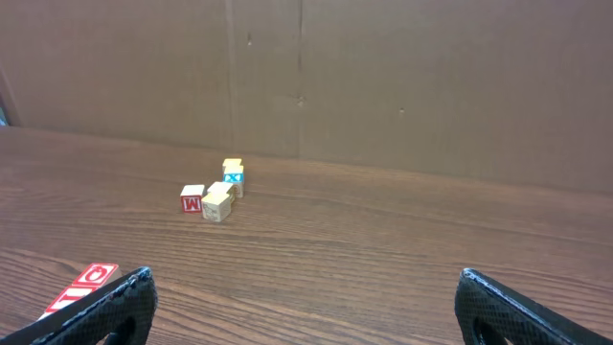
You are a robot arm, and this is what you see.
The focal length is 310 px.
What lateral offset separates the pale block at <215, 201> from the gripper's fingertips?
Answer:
Left: 0.125 metres
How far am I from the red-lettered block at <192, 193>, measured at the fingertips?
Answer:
0.394 metres
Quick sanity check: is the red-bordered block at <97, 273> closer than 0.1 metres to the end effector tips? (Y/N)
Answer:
N
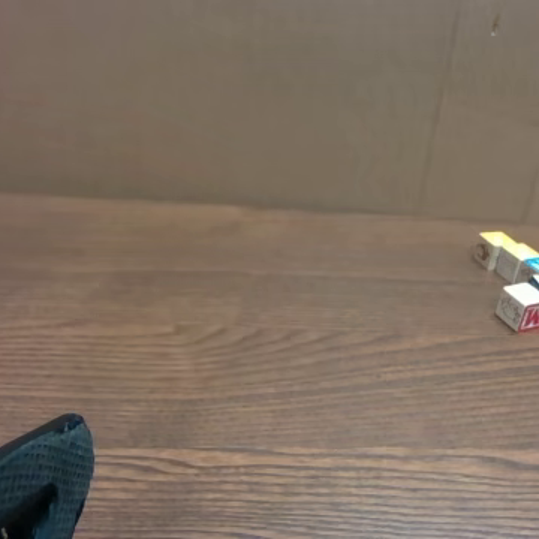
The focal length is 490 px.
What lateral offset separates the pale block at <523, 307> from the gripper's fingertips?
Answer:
Right: 0.156 metres
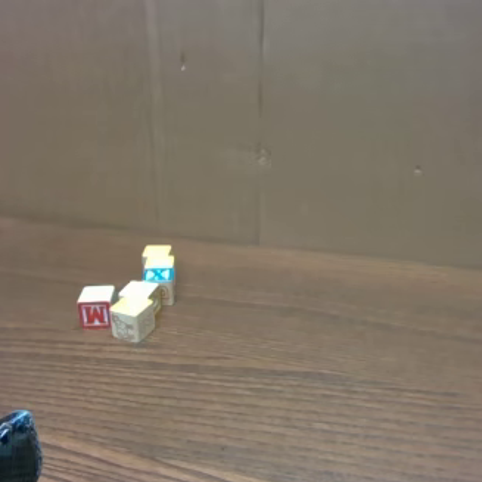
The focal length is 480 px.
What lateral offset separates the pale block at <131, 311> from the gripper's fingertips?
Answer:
Left: 0.124 metres
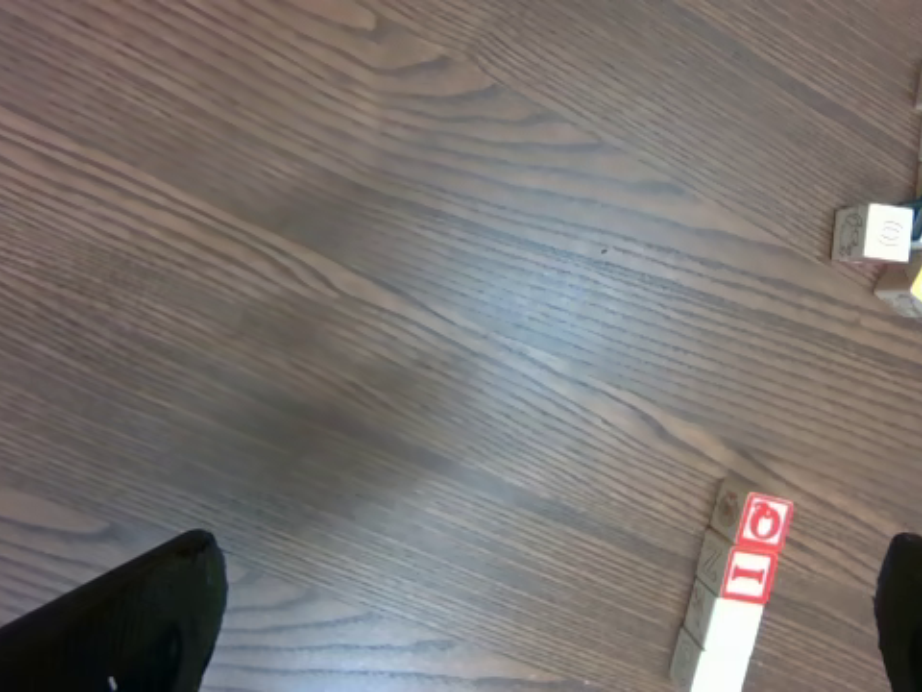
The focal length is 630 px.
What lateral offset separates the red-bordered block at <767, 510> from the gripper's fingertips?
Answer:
Right: 0.124 metres
